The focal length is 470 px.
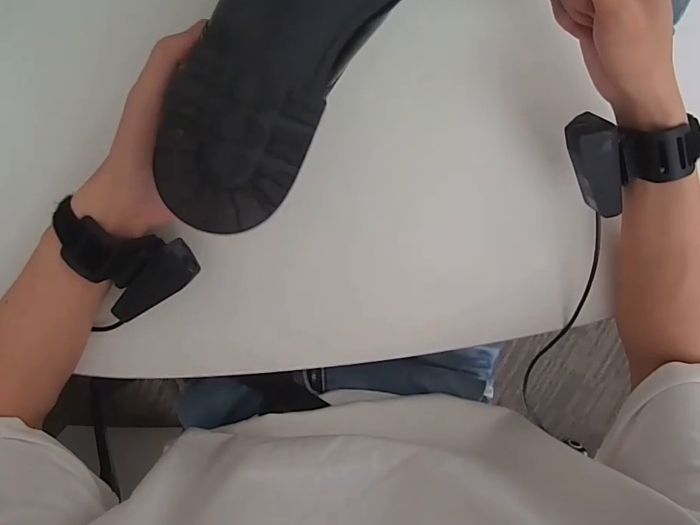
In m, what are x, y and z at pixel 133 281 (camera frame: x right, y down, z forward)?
(-0.142, 0.014, 0.284)

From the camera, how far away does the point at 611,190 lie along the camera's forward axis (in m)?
0.272

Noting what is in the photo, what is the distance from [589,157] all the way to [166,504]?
35.5 cm

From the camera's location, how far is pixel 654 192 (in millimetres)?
264

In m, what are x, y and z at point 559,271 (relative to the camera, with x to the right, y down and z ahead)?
(0.166, 0.009, 0.346)

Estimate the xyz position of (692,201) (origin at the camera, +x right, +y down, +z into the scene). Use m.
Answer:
(0.234, -0.037, 0.256)

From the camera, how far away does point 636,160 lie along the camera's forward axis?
253 millimetres

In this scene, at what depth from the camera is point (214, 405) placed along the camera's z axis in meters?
0.417

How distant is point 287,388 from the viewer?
411mm

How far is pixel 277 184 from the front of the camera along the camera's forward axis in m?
0.215

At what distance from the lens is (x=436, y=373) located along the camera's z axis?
1.496ft

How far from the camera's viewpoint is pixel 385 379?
43.6 centimetres

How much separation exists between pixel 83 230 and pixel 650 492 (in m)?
0.372

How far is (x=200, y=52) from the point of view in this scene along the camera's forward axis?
7.42 inches

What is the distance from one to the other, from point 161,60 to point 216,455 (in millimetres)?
279
